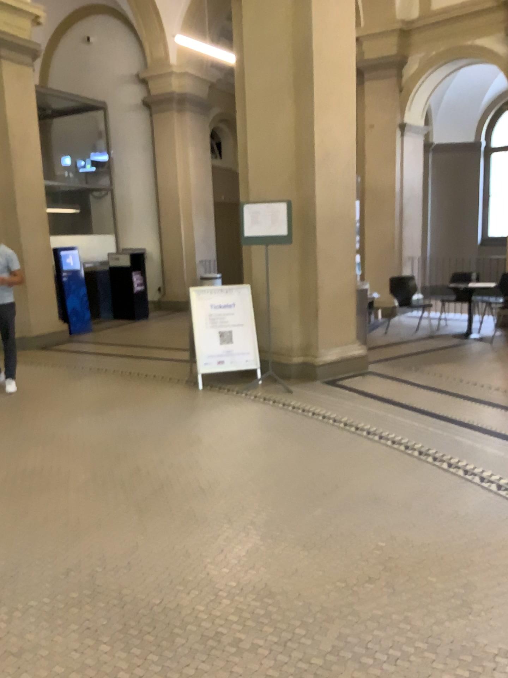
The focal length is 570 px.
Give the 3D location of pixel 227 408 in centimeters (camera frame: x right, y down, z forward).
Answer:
(-24, 62, 498)

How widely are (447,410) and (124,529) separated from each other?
287 centimetres

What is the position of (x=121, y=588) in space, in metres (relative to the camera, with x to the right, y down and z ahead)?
(-0.59, 1.10, 2.50)

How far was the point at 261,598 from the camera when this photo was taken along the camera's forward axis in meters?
2.38

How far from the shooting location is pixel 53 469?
150 inches

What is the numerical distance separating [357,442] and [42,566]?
2.27 metres

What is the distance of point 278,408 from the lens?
493cm

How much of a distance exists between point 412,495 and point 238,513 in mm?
1008

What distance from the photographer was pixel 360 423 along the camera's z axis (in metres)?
4.47

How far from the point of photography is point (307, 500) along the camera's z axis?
10.6 feet

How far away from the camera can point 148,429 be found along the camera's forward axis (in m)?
4.53

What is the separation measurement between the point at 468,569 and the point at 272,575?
88 centimetres

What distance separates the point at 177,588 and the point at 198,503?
0.79m

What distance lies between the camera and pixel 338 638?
2143 mm

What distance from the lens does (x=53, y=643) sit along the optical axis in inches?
86.1

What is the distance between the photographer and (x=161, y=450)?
161 inches

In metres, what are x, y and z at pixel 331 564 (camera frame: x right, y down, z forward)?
(0.35, 1.04, 2.61)
